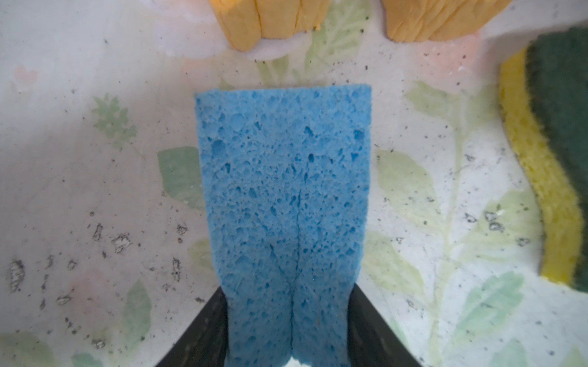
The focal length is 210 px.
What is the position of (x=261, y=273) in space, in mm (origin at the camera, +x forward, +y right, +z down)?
(82, -12, 32)

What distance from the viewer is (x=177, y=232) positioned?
0.12m

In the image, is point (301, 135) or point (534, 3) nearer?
point (301, 135)

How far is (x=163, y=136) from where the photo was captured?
0.12 meters

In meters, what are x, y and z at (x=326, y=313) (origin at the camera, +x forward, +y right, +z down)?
(0.084, 0.012, 0.046)

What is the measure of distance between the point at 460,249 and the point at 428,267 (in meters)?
0.02

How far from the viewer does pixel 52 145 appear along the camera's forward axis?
128 mm

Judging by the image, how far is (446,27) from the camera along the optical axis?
10.6 centimetres

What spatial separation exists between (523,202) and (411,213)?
5.8 centimetres

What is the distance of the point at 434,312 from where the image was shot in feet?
0.39

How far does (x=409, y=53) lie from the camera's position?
11.9 centimetres

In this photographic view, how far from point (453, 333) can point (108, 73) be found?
0.24 m

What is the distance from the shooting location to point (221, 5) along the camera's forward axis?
3.55 inches

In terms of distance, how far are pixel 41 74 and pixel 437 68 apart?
0.24 meters

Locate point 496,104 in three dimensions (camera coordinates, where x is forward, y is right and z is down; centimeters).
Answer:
(11.7, 11.0, -4.0)

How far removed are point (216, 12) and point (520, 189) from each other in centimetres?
17.3

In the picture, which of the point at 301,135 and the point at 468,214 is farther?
the point at 468,214

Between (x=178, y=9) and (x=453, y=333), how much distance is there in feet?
0.76

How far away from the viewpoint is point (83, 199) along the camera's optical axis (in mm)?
127

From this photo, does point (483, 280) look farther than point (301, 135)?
Yes

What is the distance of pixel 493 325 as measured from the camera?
0.12 m
